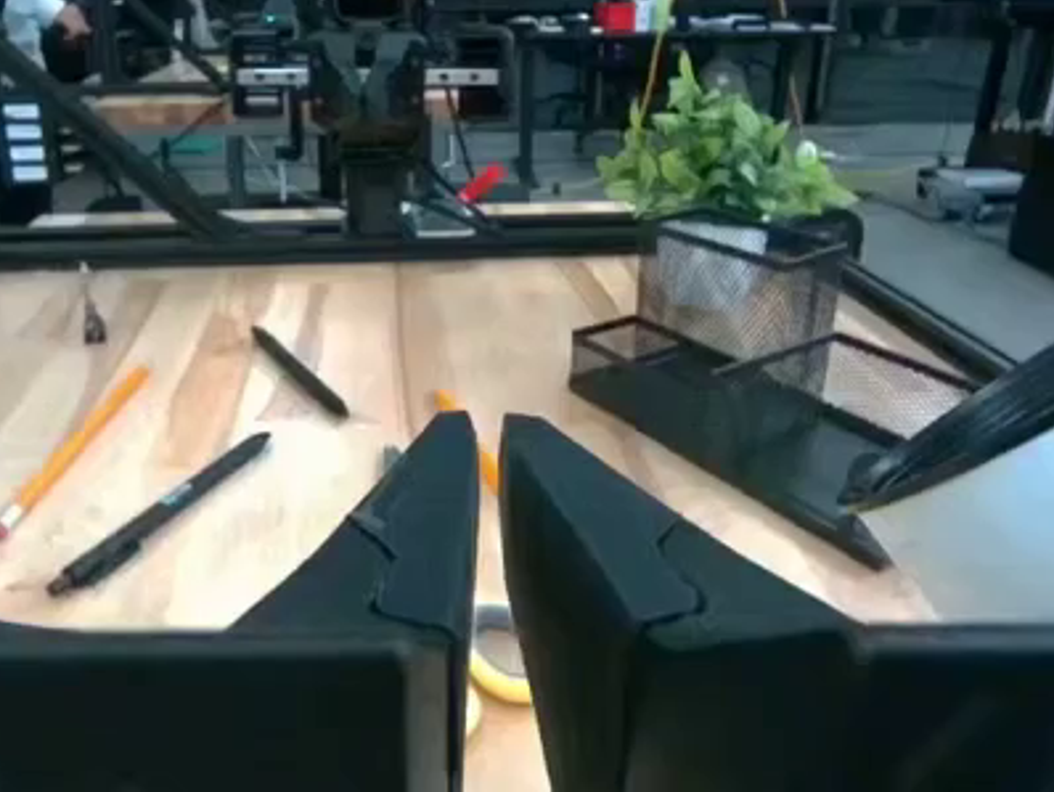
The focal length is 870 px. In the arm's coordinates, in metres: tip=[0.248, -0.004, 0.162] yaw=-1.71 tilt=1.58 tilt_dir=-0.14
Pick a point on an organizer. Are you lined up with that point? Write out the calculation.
Organizer: pixel (742, 372)
Where the gripper would land if lowered straight down: below the picture
Gap right in the picture ≈ 0.143 m
Gap up in the picture ≈ 0.296 m
Picture right, in the arm's axes = (cos(yaw), sin(yaw)) = (cos(-1.71), sin(-1.71)) = (-0.139, -0.990)
Picture up, in the arm's axes = (-sin(yaw), cos(yaw)) = (0.990, -0.139)
Move = gap right × picture right + gap up × picture up = 0.143 × (-0.139, -0.990) + 0.296 × (0.990, -0.139) = (0.273, -0.183) m
Target = tip + move = (0.248, -0.004) + (0.273, -0.183) = (0.521, -0.187) m
Length of the move = √(0.273² + (-0.183)²) = 0.329 m
Lined up (within 0.02 m)? 0.329 ≥ 0.02, so no
